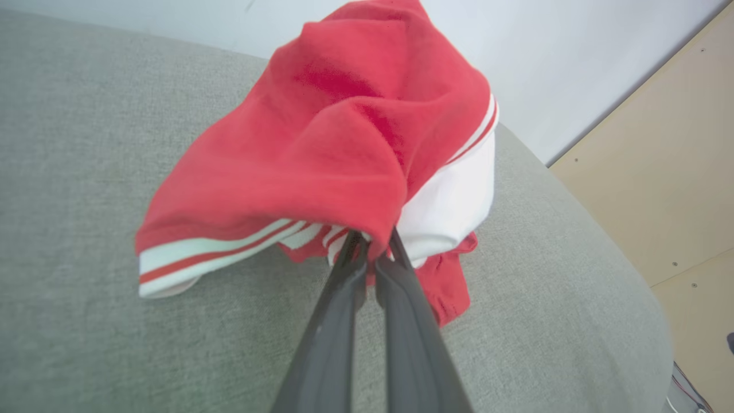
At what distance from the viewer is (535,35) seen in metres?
0.589

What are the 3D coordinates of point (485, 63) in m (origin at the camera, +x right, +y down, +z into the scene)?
(0.261, -0.345, 0.610)

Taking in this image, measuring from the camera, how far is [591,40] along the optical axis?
643mm

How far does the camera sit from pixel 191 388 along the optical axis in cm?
10.2

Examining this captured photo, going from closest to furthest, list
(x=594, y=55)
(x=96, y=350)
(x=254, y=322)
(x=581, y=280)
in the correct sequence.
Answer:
(x=96, y=350) < (x=254, y=322) < (x=581, y=280) < (x=594, y=55)

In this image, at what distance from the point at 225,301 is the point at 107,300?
0.043m

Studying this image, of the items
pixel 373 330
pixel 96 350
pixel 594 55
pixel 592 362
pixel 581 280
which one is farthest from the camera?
pixel 594 55

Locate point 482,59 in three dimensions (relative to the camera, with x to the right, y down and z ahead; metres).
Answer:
(0.251, -0.347, 0.599)

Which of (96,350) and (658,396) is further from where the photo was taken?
(658,396)

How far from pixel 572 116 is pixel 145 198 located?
1100 mm

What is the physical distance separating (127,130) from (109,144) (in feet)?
0.049

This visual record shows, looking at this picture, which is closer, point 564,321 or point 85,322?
point 85,322

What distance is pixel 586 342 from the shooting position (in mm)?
267

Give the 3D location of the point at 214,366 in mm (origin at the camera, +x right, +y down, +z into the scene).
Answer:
(-62, 60, 110)

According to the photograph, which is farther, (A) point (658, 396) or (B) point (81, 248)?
(A) point (658, 396)

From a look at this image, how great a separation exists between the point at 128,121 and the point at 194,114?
0.038m

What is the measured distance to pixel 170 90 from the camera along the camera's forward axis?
0.187 metres

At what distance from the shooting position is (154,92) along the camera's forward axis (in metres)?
0.179

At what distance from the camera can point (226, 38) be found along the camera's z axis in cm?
39.9

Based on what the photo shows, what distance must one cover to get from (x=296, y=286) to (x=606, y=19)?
2.946 ft

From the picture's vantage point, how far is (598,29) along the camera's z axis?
625 mm

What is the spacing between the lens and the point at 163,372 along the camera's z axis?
0.101 meters

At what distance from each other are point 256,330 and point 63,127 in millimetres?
144
